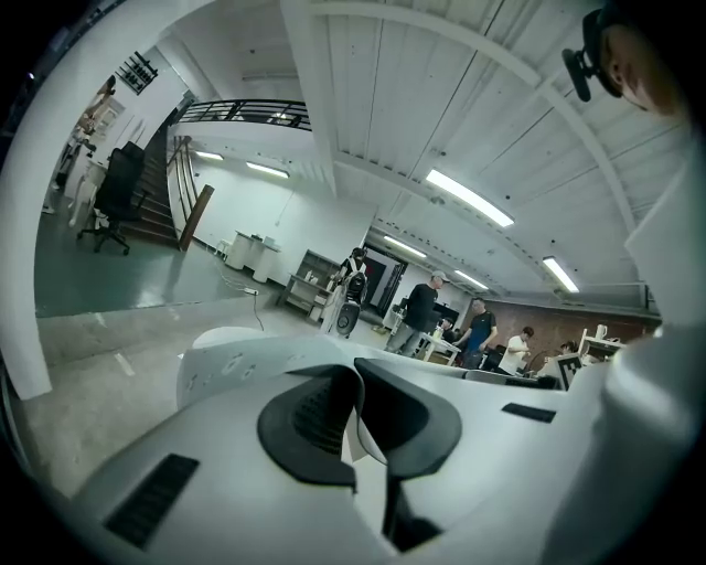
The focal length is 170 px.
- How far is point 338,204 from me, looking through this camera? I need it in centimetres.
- Somewhere near 356.6 centimetres.
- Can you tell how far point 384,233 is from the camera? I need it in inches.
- Point 384,233 sits about 175.4 inches away.
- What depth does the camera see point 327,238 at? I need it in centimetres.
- 354.0 centimetres from the camera.
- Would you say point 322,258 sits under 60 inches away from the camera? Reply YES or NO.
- NO.
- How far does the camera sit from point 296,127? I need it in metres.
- Roughly 2.372 metres from the viewpoint.
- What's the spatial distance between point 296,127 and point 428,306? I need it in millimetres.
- About 3828 millimetres, straight-line.
